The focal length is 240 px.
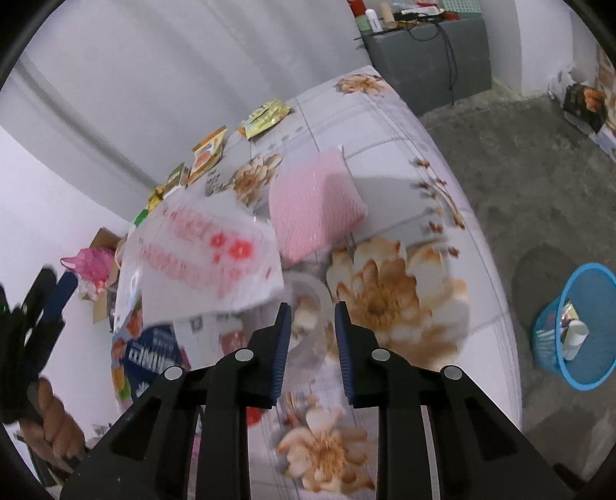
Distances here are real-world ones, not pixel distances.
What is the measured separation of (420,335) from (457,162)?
2.515 ft

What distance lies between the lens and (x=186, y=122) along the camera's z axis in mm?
811

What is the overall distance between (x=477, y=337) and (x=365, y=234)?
0.116 meters

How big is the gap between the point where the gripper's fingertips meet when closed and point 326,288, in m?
0.056

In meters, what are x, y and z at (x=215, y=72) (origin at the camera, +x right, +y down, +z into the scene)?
(-0.395, -0.718, 0.670)

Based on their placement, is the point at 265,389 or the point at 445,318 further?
the point at 445,318

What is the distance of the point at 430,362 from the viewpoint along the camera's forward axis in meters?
0.125

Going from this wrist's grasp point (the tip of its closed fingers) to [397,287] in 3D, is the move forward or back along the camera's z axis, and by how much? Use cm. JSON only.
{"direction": "forward", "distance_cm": 2.7}

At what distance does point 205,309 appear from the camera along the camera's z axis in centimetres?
15.4

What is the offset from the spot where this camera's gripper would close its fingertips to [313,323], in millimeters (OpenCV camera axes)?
(-2, 19, 49)

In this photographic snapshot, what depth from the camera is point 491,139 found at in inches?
24.43

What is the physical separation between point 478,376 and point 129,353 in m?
0.301

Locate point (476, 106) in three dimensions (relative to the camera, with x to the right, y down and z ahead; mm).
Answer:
(703, -639, 697)

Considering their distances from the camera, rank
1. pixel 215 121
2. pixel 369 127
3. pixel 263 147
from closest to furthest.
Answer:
pixel 369 127 → pixel 263 147 → pixel 215 121

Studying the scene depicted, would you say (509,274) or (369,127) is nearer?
(369,127)

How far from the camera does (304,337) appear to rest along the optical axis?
0.175 m

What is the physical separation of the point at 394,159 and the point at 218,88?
0.917 m

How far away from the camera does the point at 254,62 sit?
2.239 ft

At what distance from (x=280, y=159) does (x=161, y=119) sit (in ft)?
2.974

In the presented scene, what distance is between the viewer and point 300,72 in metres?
0.710

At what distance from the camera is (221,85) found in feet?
2.395

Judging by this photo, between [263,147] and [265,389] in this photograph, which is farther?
[263,147]

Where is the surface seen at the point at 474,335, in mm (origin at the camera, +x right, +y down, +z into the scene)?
(103, 54, 120)

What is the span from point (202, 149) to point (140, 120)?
74.3 centimetres

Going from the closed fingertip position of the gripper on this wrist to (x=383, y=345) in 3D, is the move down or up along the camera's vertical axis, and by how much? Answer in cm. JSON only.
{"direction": "down", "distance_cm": 2.6}

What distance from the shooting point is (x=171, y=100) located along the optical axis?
69.8 centimetres

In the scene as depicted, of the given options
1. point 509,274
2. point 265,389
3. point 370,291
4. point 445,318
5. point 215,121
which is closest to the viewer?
point 265,389
